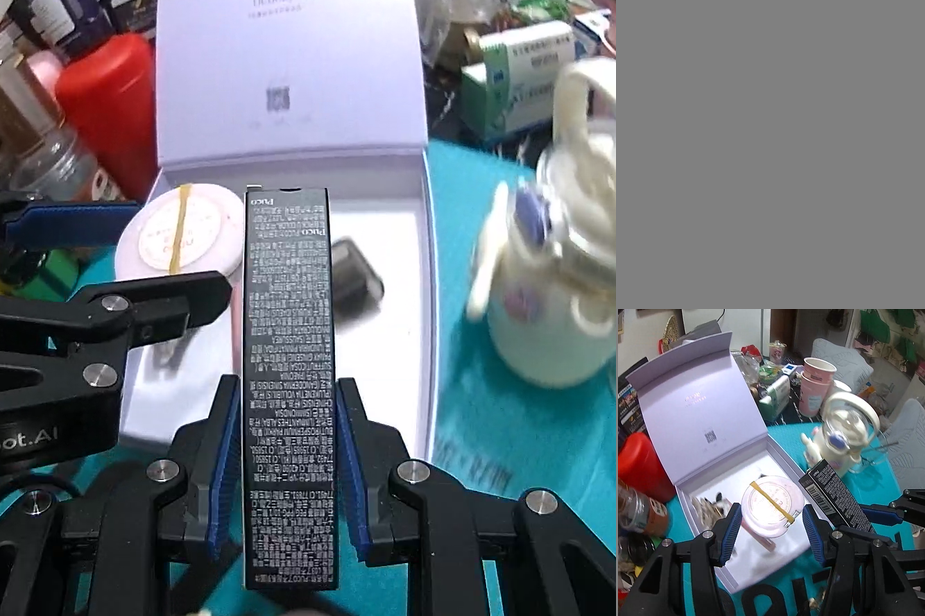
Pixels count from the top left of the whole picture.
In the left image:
[request] Before the grasp: does the long black printed box at 290,357 fit within a 5.7 cm grip aperture? Reply YES or NO.
[reply] YES
[request] What depth does the camera see the teal mat at 609,496 at? Report lengths in centimeters. Answer in a sentence.
[reply] I'd say 19 cm.
[request] How far apart, point to point, are the long black printed box at 290,357 and the cream kettle-shaped bottle at 595,253? Report lengths in centimeters. Tell me briefly.
[reply] Somewhere around 13 cm.
